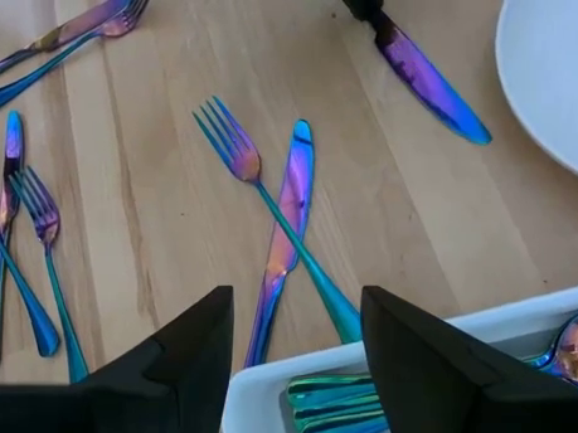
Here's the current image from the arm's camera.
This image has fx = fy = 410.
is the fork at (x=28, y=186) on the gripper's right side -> nope
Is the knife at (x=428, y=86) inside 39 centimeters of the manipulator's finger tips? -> yep
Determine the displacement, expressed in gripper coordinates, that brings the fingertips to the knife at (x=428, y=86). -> 9.8 centimeters to the right, 5.1 centimeters up, 18.6 centimeters forward
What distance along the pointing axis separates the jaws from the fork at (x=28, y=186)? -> around 24.8 centimeters
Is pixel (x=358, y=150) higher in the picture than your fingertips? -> yep
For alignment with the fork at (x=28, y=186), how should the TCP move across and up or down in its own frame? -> 21.5 centimeters to the left, 3.3 centimeters down
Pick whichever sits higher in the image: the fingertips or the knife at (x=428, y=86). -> the knife at (x=428, y=86)
